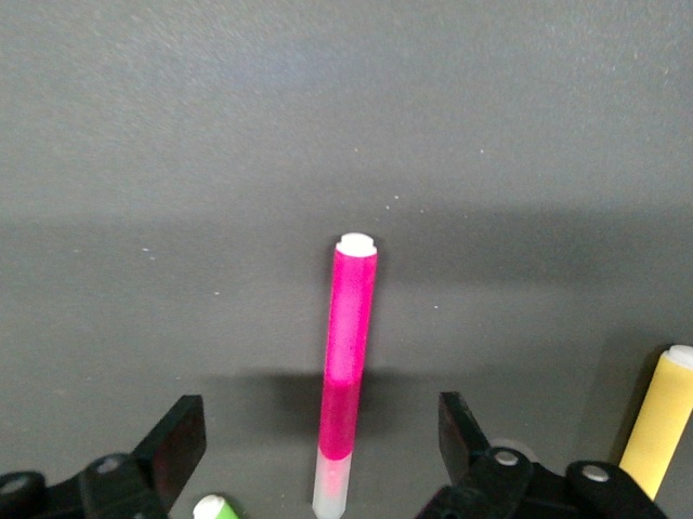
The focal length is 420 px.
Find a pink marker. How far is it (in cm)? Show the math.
Location: (349, 367)
Edge pixels: (324, 374), (362, 377)
Span in the image = √((362 − 324)² + (377 − 374)²) = 38 px
True span ≈ 1.6 cm
Distance = focal length × true span / span in the image = 420 × 1.6 / 38 = 17.7 cm
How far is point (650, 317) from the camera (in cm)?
17.1
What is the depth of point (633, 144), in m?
0.151
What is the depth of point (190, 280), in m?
0.171
